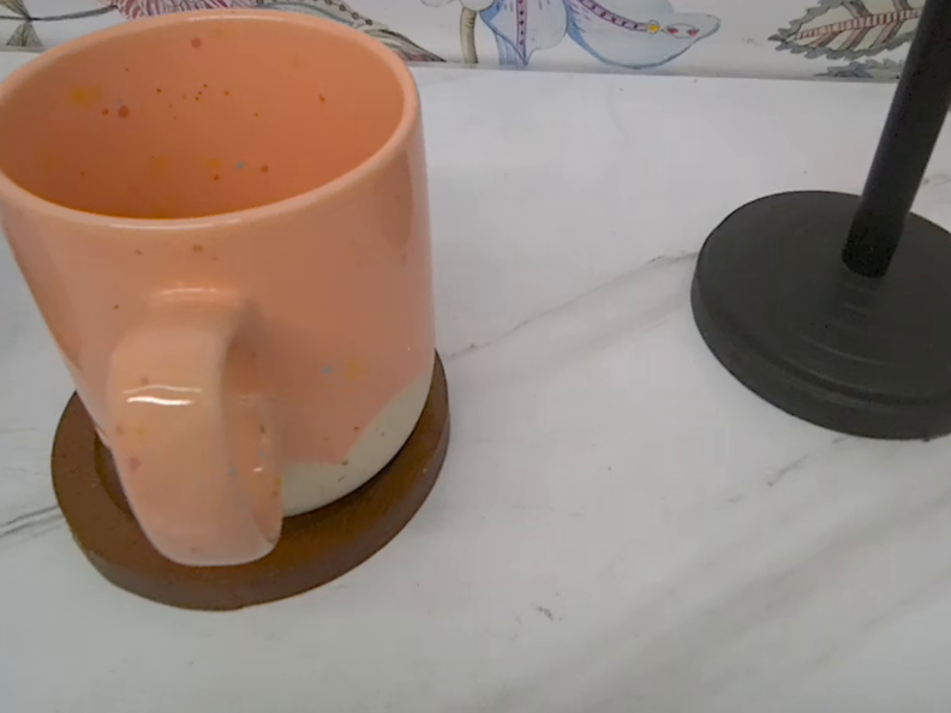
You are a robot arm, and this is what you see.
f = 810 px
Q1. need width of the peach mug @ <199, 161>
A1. 8.0 centimeters.

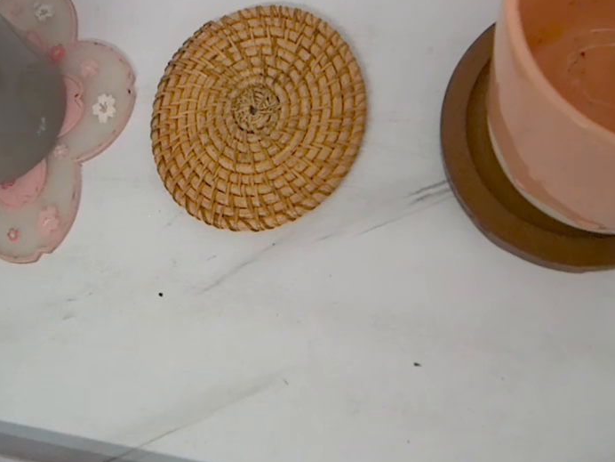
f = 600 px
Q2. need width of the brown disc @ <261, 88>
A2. 10.6 centimeters.

